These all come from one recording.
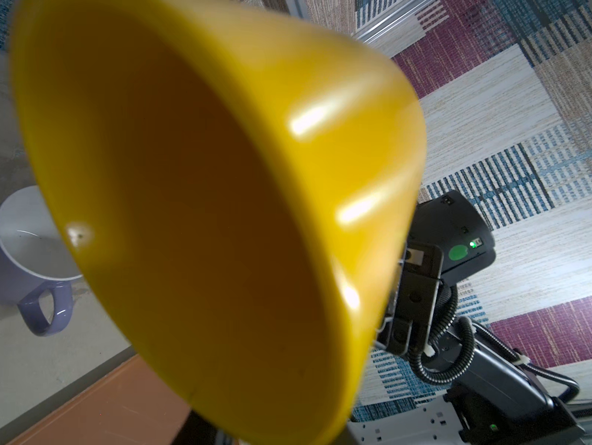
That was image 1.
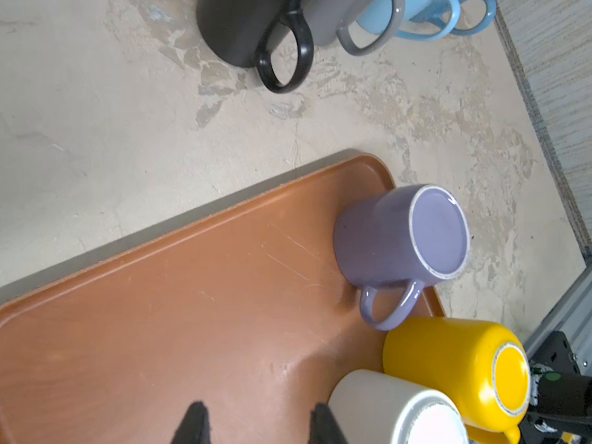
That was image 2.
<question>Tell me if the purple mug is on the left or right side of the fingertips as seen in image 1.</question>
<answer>Left</answer>
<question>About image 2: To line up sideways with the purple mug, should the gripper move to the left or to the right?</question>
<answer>Right</answer>
